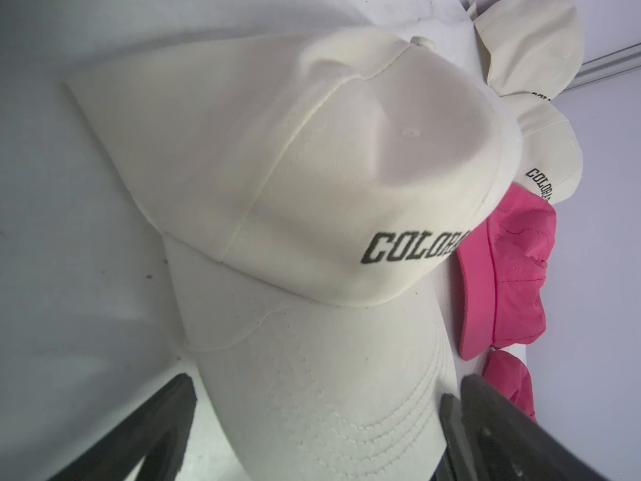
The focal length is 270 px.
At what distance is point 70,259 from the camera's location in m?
0.089

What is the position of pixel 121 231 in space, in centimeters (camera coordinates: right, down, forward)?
(-7.0, -0.3, 9.8)

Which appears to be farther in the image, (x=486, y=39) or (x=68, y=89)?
(x=486, y=39)

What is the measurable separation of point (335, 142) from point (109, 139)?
0.247 ft

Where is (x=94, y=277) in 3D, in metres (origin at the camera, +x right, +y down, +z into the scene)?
(-0.075, 0.012, 0.093)

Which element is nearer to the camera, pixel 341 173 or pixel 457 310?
pixel 341 173

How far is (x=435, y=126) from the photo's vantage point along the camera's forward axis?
4.01 inches

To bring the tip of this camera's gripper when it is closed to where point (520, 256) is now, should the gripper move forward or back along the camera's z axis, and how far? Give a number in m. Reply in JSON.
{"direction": "forward", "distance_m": 0.219}

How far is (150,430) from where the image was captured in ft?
0.242

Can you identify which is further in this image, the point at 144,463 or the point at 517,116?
the point at 517,116

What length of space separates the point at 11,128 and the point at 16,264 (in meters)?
0.037

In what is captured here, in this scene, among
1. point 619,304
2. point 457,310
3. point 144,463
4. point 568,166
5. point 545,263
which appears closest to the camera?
point 144,463

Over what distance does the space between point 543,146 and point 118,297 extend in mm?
503

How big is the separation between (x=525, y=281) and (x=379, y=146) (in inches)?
12.30

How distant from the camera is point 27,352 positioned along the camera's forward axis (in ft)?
0.273

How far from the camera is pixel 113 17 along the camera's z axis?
9.6 centimetres

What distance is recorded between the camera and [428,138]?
98 mm

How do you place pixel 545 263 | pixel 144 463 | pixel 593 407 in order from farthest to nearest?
pixel 593 407 > pixel 545 263 > pixel 144 463

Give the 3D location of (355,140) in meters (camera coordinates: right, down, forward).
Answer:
(0.012, -0.031, 0.088)

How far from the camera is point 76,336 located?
9.0 cm

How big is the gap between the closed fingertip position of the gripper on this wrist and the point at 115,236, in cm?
9.1

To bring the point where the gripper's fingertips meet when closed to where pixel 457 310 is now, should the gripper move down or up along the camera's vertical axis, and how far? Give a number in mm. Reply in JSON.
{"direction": "down", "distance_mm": 24}

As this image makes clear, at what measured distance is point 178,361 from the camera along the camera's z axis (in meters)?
0.110

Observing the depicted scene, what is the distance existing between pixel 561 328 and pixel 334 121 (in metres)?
0.712

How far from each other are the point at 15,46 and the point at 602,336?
79.7 centimetres

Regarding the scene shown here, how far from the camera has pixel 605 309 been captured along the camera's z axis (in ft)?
1.633

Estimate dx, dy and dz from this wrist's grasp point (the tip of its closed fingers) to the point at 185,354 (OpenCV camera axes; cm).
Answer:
(-5.8, -0.6, 1.6)
